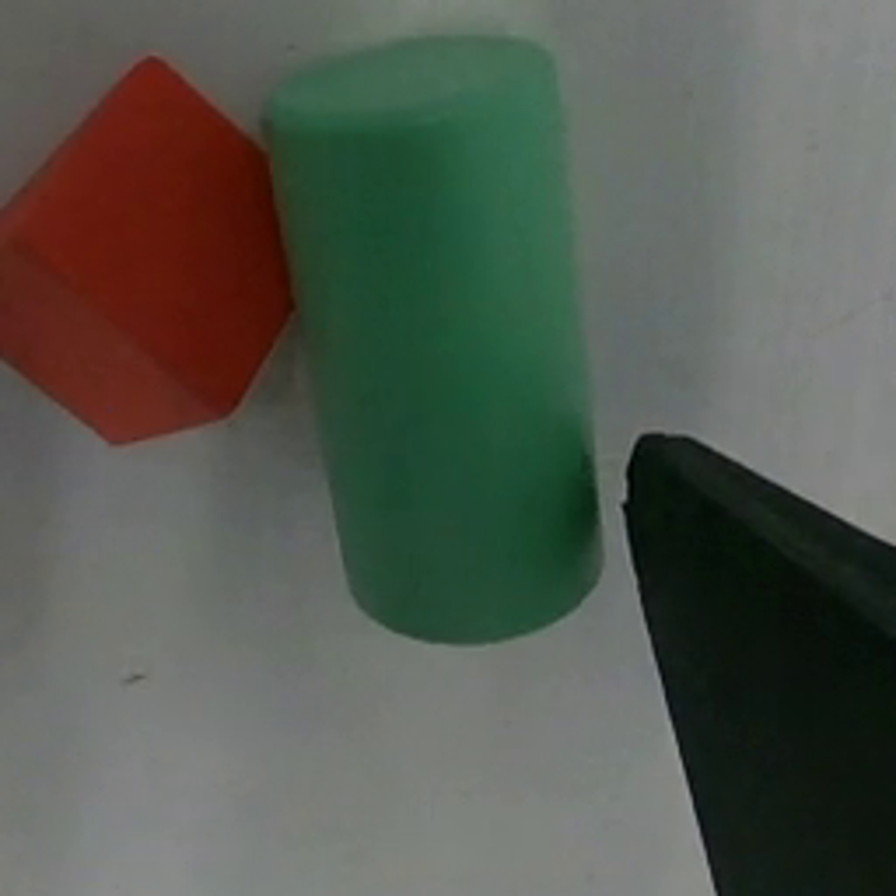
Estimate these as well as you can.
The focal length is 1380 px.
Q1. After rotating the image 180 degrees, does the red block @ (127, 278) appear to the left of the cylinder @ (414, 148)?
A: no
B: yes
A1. A

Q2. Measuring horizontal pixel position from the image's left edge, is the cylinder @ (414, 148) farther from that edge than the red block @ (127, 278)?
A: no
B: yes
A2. B

